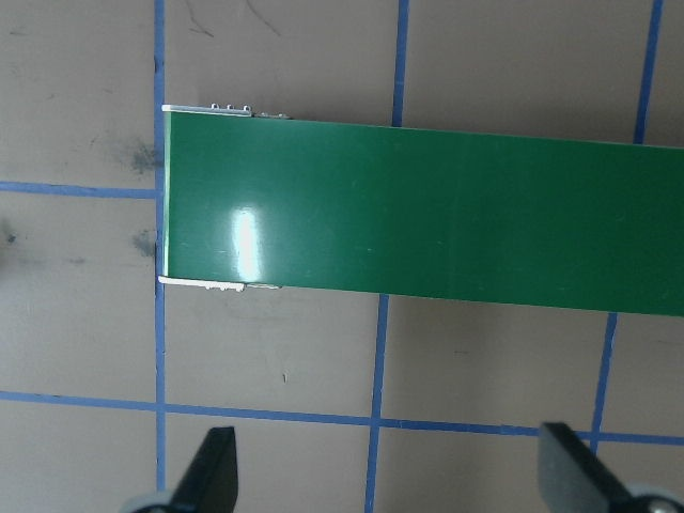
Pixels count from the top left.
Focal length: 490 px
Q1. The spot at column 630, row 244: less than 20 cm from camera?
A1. No

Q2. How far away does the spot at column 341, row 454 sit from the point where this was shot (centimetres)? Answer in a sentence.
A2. The distance from the camera to the spot at column 341, row 454 is 55.4 cm.

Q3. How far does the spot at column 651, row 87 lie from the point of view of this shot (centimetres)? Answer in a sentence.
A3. From where the picture was taken, the spot at column 651, row 87 is about 48.6 cm away.

